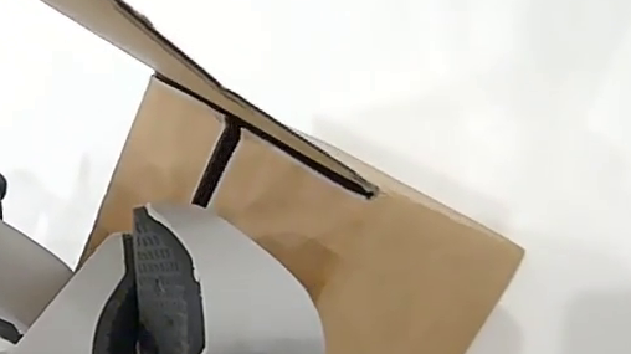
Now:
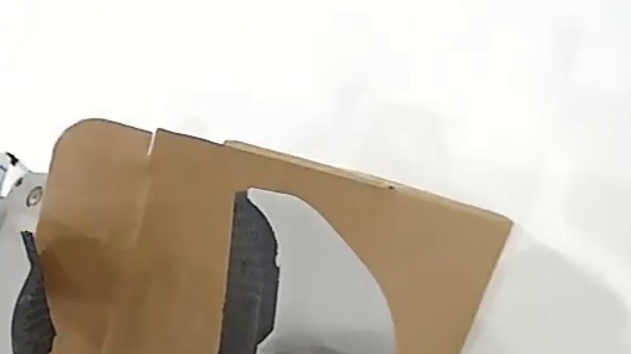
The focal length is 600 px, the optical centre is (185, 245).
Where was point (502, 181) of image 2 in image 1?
[527, 162]
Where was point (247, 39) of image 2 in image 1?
[188, 34]
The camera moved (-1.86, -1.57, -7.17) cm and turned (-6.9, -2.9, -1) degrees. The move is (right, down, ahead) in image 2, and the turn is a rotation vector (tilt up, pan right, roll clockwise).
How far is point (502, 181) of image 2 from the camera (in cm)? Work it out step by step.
In image 1: (527, 162)
Lens distortion: too large to triangulate
Depth by eye: about 22.4 cm
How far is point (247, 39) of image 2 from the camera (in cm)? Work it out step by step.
In image 1: (188, 34)
Lens distortion: small
Corrected for the turn = (188, 34) rotated by (6.9, 2.9, 1) degrees = (224, -51)
Shift in y = -51 - 39 = -90 px
Pixels from centre = -51 - 245 = -296 px
Depth = (focal length * move down - pixels from centre * move ahead) / shift = (600 * (-1.57) - (-296) * (-7.17)) / (-90) = (-942 - 2122.32) / (-90) = -3064.32 / (-90) = 34.0 cm
